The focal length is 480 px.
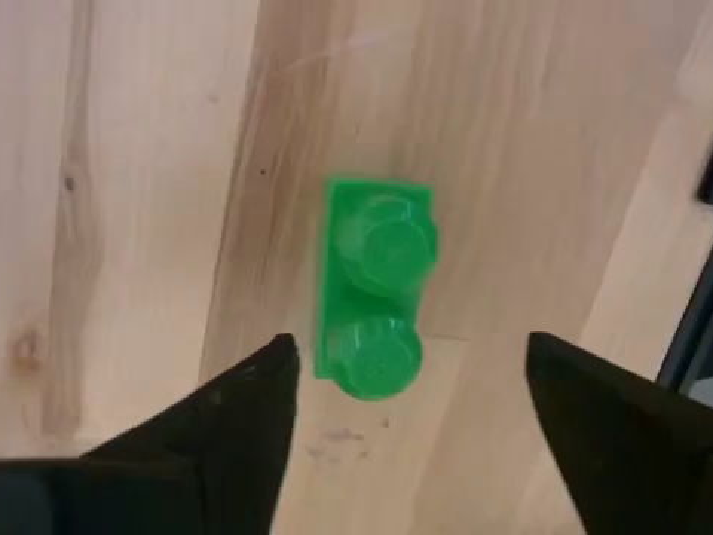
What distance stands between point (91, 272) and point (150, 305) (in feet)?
0.066

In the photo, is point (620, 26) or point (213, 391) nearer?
point (213, 391)

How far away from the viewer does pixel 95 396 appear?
0.531 ft

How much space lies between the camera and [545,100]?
0.162 meters

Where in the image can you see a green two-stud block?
(372, 290)

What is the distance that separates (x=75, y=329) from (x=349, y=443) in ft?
0.345

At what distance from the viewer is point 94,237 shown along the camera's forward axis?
14.8 centimetres

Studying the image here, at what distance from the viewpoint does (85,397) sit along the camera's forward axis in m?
0.161

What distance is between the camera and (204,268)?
0.157m

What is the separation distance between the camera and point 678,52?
166 mm

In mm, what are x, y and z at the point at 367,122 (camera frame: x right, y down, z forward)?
(4, -46, 153)

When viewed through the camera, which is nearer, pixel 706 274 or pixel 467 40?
pixel 467 40

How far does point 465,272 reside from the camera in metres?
0.175

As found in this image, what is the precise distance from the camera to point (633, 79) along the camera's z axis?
166mm

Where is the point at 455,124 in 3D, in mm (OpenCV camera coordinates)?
(33, -47, 159)

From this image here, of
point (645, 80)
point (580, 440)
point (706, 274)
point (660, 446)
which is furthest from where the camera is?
point (706, 274)

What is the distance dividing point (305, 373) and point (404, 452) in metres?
0.056

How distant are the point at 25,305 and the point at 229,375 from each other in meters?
0.107
